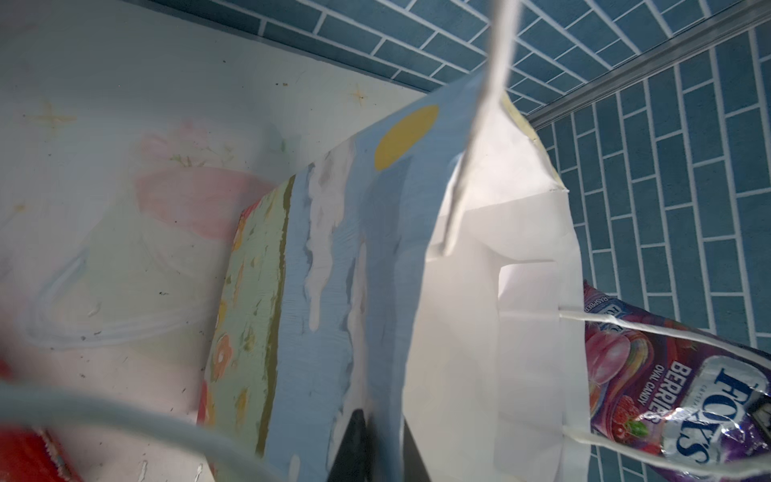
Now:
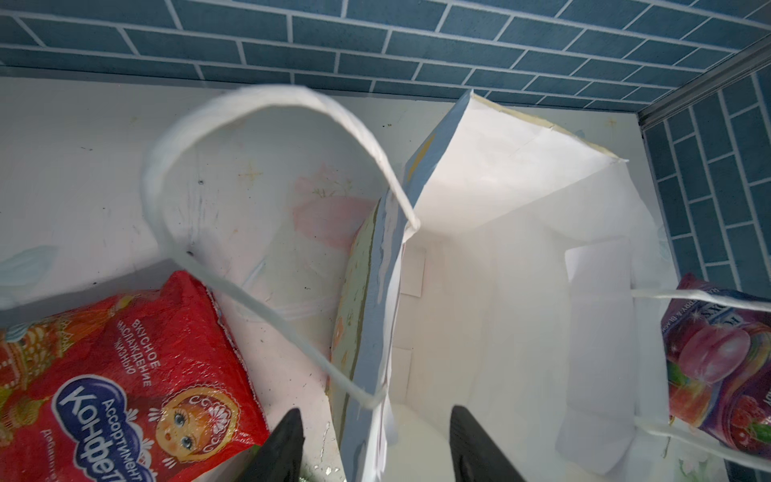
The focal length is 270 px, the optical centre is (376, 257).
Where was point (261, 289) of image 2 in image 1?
[78, 299]
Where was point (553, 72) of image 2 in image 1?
[458, 63]
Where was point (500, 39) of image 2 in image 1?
[412, 9]
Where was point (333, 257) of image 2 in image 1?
[205, 249]
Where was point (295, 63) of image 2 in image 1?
out of view
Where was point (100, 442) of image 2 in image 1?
out of view
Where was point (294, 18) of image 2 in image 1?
out of view
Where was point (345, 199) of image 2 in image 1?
[223, 172]
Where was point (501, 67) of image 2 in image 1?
[411, 45]
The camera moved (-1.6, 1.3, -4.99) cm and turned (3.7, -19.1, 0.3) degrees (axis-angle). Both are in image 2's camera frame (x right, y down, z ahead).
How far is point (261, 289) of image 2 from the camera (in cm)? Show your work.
Same point in image 1: (78, 299)
Lens distortion: small
Without the rotation = (78, 299) rotated by (-3.7, 19.1, -0.3) degrees = (226, 306)
Parallax in x = 226 - 261 = -35 px
Pixels from centre = 226 - 376 = -150 px
Depth = (focal length * move right - pixels from centre * move ahead) / parallax = (270 * (-1.6) - (-150) * (-4.99)) / (-35) = (-432 - 748.5) / (-35) = -1180.5 / (-35) = 33.7 cm
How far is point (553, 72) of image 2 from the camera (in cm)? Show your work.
Same point in image 1: (458, 63)
Lens distortion: small, but non-square pixels can throw off triangulation
Depth by eye ≈ 44.9 cm
